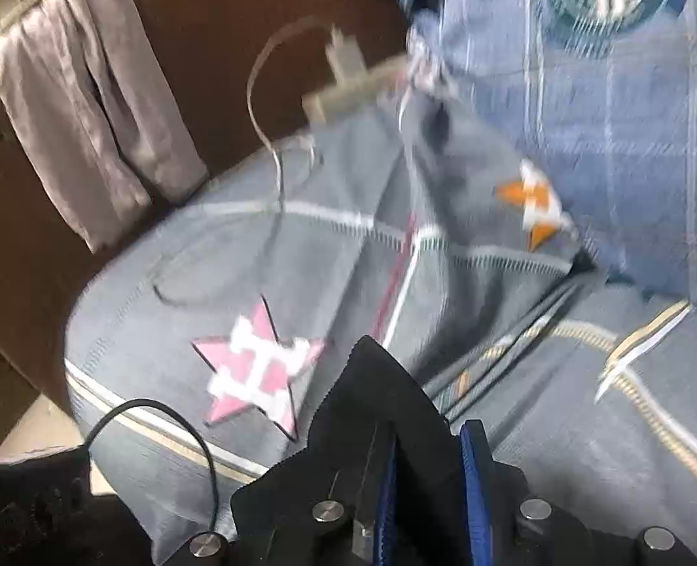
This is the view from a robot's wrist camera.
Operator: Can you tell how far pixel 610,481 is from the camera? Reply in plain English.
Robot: Its depth is about 6.4 inches.
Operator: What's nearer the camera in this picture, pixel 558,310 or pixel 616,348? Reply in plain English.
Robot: Looks like pixel 616,348.
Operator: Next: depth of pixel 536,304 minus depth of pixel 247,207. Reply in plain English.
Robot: Around -2.2 inches, I think.
